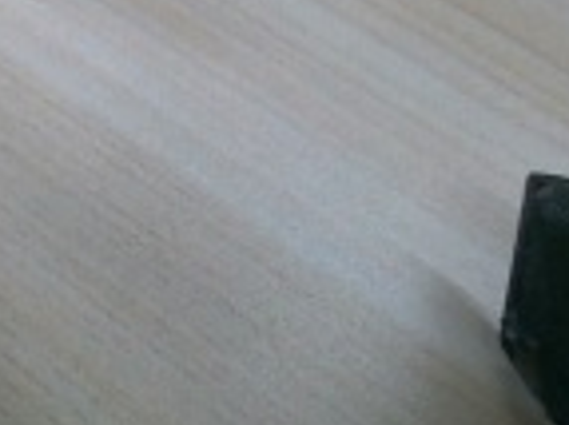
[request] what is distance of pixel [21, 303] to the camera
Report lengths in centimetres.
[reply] Approximately 10.2cm
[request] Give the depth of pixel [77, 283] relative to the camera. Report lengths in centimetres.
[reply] Approximately 10.5cm
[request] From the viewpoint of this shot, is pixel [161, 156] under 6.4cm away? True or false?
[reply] False
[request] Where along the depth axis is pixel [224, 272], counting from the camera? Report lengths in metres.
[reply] Approximately 0.109m
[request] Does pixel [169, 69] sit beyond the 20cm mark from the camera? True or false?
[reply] False
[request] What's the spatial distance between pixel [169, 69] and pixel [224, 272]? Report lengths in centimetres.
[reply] Approximately 3.1cm
